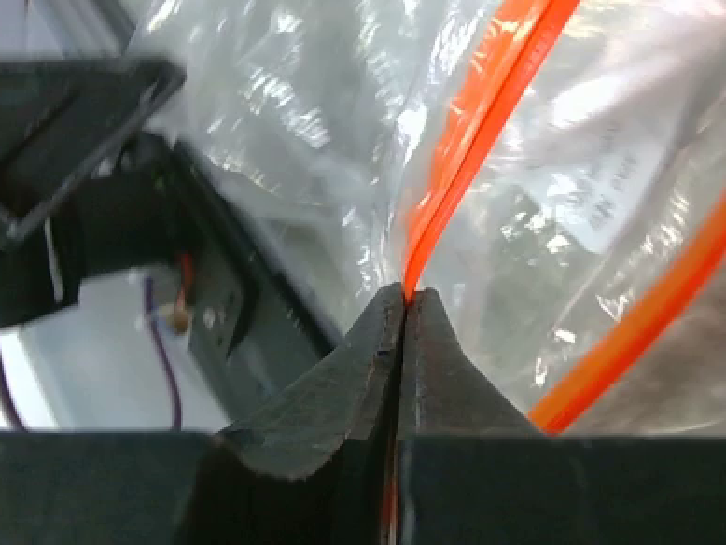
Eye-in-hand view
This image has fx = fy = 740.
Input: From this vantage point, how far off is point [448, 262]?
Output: around 11.2 inches
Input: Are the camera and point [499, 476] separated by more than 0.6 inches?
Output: yes
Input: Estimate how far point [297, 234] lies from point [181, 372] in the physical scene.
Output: around 8.6 inches
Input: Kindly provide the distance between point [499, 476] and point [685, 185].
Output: around 7.3 inches
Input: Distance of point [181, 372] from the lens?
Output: around 21.5 inches
